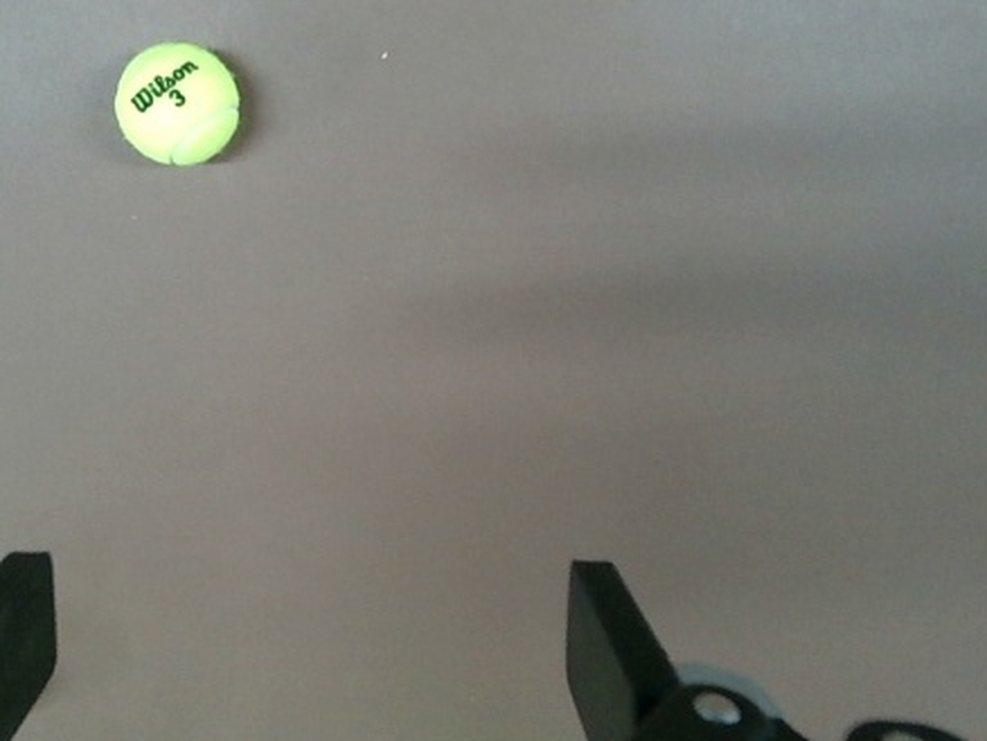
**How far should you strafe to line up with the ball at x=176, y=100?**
Estimate: 9.3cm left.

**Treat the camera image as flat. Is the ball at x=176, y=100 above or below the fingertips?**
In the camera image, the ball at x=176, y=100 is above the fingertips.

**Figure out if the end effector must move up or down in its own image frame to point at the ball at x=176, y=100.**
Up, as the camera sees it.

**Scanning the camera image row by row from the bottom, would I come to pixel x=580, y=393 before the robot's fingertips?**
No.

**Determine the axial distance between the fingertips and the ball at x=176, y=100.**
The ball at x=176, y=100: 31.7cm.

